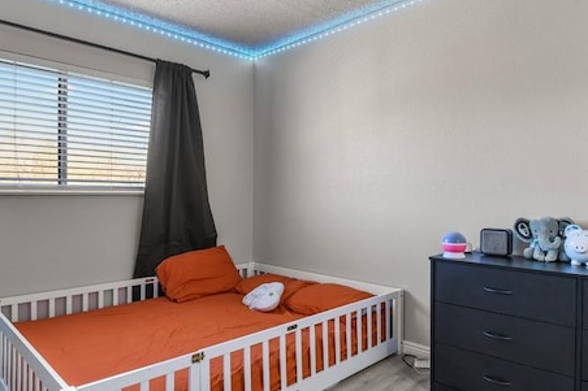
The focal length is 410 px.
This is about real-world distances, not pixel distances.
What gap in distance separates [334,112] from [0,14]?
2.29 m

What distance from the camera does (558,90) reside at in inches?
88.6

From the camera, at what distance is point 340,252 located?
10.6 feet

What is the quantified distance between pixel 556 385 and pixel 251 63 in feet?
10.8

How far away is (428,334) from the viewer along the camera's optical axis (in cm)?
277

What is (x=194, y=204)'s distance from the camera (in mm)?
3318

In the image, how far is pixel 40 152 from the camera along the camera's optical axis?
8.65 ft

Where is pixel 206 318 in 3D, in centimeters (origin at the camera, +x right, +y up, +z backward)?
(-55, -77, -255)

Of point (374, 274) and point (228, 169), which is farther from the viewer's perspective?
point (228, 169)

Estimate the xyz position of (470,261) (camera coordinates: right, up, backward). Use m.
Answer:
(0.91, -0.34, -2.19)

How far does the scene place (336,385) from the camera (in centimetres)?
236

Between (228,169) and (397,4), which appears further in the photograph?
(228,169)

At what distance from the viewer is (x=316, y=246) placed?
3.39m

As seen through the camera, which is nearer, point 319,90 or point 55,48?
point 55,48

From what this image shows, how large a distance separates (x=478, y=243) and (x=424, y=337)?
738 millimetres

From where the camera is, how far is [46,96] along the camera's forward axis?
2.65m

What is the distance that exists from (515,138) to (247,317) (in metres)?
1.89

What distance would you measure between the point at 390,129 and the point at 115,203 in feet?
6.70

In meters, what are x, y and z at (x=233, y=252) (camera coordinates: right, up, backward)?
(-0.55, -0.52, -3.74)

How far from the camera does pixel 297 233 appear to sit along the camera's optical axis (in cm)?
353

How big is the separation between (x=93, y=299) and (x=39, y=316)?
0.34m
